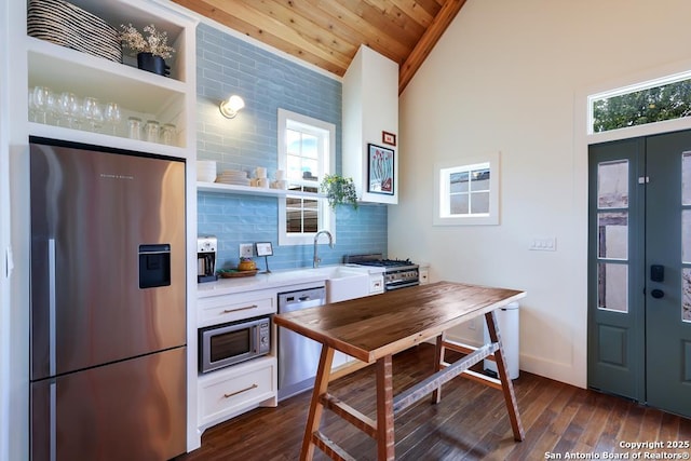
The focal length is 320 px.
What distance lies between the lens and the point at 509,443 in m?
2.11

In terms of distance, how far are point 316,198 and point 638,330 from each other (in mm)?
3043

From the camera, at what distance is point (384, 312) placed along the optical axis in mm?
1715

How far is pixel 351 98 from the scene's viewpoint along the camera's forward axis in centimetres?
382

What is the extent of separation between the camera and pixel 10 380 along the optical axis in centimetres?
149

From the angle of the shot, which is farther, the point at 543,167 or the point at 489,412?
the point at 543,167

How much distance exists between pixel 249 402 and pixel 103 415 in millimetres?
946

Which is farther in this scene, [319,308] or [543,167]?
[543,167]

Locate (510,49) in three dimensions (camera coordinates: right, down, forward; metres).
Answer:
(1.69, -1.86, 3.34)

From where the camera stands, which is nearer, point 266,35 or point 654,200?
point 654,200

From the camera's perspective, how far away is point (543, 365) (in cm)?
309

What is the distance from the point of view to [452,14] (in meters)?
3.74

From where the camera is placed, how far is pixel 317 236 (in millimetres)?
3604

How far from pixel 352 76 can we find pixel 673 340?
12.5ft

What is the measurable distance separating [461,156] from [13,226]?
3704mm

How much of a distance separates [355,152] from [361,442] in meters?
2.79

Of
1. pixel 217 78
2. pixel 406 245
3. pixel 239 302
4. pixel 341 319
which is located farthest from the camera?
pixel 406 245

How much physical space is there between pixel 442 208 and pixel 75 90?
3487 mm

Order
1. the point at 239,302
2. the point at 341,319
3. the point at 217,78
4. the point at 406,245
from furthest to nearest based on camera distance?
the point at 406,245 → the point at 217,78 → the point at 239,302 → the point at 341,319

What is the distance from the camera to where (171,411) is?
1963 mm

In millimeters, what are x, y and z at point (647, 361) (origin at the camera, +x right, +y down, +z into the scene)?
(2387, 1034, 2568)

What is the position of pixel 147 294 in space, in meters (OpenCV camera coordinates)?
(-1.14, 0.37, 1.87)

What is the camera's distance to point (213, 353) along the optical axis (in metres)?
2.25
